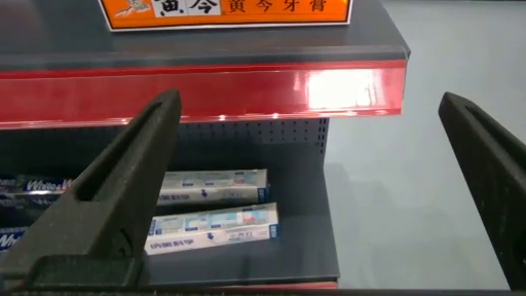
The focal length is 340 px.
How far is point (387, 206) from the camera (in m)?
1.26
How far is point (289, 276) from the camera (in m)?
0.55
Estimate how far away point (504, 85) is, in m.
1.85
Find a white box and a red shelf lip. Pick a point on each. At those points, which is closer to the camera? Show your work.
White box: pixel (193, 230), depth ≈ 55.6 cm
Red shelf lip: pixel (63, 99), depth ≈ 24.7 cm
Compare the depths: 24.7 < 55.6
Closer to the camera: red shelf lip
